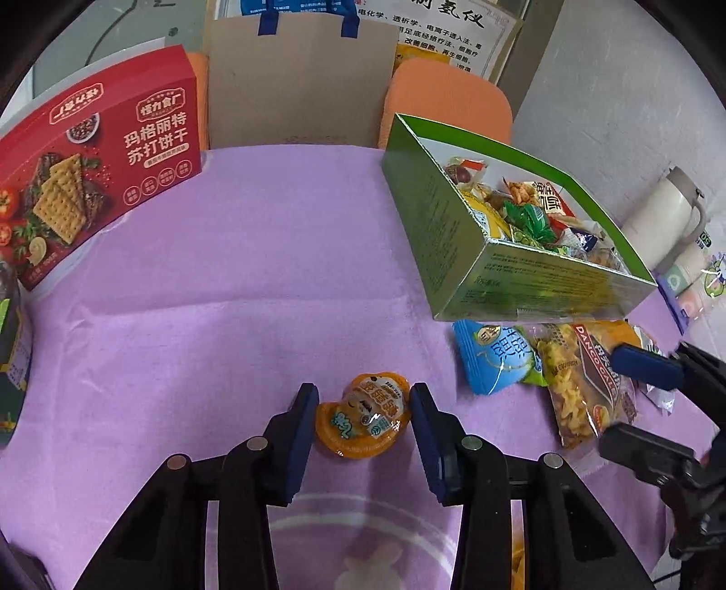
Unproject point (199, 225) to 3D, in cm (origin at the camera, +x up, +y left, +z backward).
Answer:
(7.1, 12.7, -17.9)

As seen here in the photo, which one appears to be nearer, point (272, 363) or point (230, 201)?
point (272, 363)

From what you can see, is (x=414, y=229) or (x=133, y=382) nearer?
(x=133, y=382)

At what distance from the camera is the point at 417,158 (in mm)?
181

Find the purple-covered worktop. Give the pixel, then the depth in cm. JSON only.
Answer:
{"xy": [236, 282], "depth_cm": 15.7}

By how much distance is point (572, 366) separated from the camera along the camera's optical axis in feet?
0.46

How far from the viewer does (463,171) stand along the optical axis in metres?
0.23

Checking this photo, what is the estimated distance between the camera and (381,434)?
10.6cm

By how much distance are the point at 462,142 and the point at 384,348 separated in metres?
0.26

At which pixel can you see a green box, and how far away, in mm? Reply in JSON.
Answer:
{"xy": [477, 236], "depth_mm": 122}

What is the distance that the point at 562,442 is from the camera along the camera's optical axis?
132 mm

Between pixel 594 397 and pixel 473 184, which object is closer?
pixel 594 397

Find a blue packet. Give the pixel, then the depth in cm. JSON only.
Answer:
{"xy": [492, 359], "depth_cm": 13.8}

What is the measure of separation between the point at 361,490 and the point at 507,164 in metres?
0.36

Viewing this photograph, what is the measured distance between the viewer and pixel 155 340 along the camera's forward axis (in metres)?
0.12

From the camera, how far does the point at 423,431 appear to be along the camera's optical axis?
96 mm

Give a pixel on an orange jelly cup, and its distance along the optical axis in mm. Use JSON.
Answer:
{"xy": [362, 420], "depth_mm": 108}

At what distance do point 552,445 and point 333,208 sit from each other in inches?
9.29

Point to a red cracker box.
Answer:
(100,154)

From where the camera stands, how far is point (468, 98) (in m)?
0.46

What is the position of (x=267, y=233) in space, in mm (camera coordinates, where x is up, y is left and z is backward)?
(61, 70, -185)

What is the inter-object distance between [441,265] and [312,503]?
144mm
